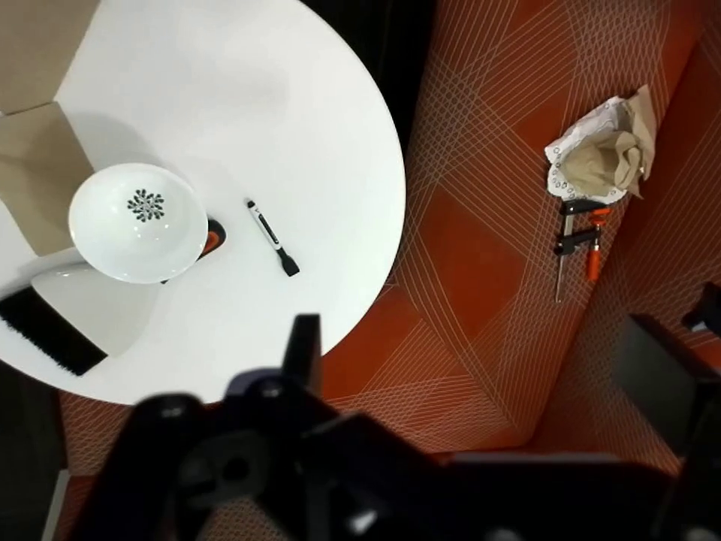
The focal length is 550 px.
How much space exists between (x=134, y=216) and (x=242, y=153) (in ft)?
0.501

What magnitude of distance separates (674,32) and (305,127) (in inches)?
32.25

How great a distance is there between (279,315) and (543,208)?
25.51 inches

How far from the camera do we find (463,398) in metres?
1.421

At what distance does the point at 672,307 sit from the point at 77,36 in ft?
3.769

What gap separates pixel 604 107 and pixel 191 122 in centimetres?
81.5

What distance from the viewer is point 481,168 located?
3.586 feet

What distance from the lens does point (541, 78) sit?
3.391ft

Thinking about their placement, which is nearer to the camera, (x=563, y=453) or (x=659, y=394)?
(x=659, y=394)

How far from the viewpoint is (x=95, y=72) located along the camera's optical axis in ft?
1.949

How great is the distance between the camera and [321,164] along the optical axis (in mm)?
716

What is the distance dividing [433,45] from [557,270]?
57.8 cm

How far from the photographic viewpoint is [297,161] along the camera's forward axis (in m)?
0.706

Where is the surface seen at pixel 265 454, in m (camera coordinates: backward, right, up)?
(-0.114, -0.020, -0.038)

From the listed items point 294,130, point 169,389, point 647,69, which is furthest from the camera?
point 647,69

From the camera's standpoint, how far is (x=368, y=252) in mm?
803

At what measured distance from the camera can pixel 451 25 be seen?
3.232 feet

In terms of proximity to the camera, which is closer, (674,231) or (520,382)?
(674,231)

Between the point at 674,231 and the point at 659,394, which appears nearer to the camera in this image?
the point at 659,394

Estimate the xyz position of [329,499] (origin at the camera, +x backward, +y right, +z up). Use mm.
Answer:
(-96, -5, -40)

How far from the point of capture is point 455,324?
1289mm

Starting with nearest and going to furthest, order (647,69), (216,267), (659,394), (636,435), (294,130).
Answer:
(659,394), (294,130), (216,267), (647,69), (636,435)

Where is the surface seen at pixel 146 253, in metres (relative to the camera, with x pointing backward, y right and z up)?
(-0.673, -0.261, 0.020)
